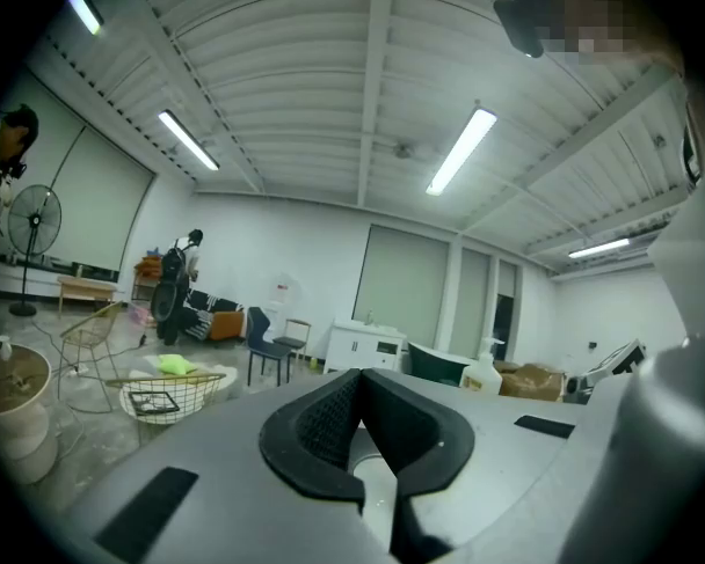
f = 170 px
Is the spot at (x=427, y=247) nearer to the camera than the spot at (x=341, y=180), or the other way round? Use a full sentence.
Measured from the camera, the closer of the spot at (x=341, y=180) and the spot at (x=427, y=247) is the spot at (x=341, y=180).
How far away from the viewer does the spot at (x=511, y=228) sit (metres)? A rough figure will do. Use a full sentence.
Relative to the camera, the spot at (x=511, y=228) sits at a depth of 2.5 m.
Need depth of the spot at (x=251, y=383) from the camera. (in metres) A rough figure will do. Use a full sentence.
The camera depth at the spot at (x=251, y=383) is 1.6 m.
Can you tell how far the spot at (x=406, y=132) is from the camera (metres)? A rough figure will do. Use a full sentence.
The camera depth at the spot at (x=406, y=132) is 1.5 m.
